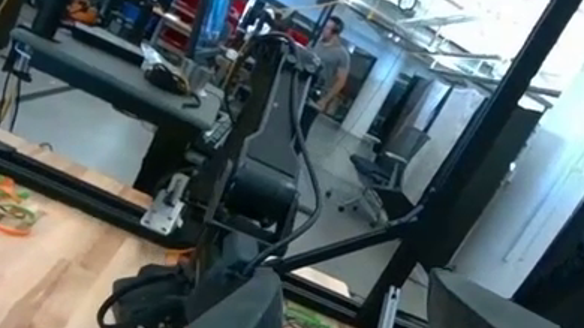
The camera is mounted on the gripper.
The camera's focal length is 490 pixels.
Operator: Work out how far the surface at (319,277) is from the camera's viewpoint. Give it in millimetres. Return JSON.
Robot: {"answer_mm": 982}
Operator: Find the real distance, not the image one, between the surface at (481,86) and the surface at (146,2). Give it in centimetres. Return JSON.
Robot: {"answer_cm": 339.1}
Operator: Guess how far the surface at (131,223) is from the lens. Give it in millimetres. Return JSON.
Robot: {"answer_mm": 807}
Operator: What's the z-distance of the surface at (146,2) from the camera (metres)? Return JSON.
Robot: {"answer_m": 4.646}
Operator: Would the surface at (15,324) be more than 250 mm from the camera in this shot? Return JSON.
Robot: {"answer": true}
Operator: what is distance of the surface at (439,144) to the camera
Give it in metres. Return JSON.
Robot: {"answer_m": 4.797}
